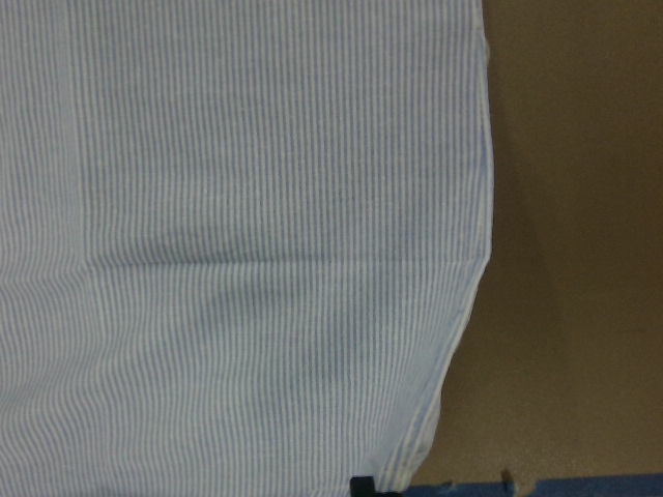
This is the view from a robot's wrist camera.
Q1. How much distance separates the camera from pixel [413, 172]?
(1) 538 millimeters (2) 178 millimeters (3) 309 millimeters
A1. 2

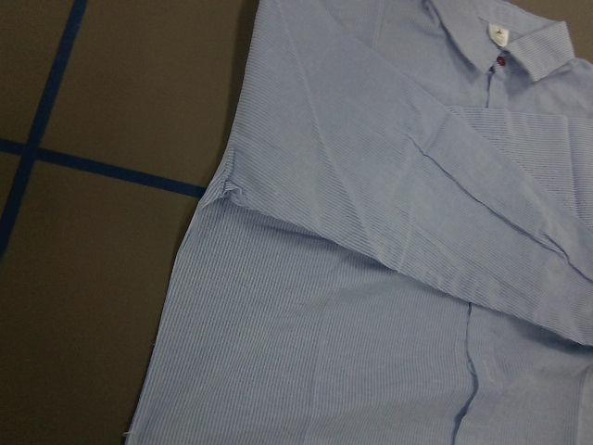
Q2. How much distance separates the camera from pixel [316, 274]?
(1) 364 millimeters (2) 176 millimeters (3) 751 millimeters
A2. 1

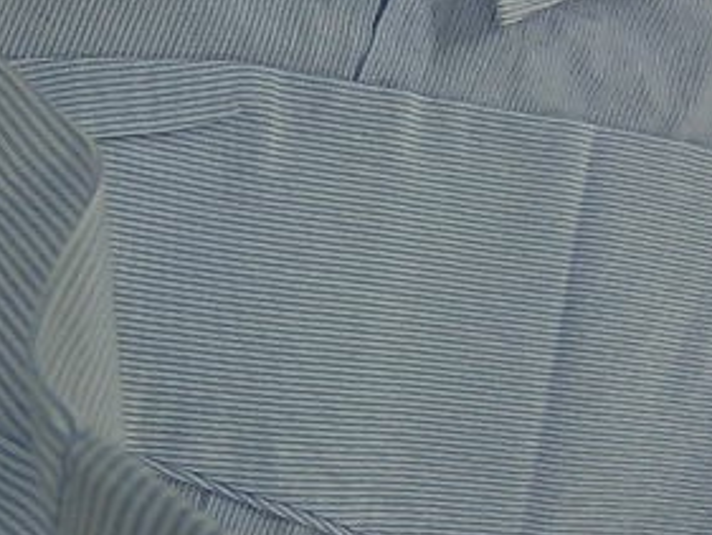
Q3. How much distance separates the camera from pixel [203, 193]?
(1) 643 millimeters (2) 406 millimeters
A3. 2

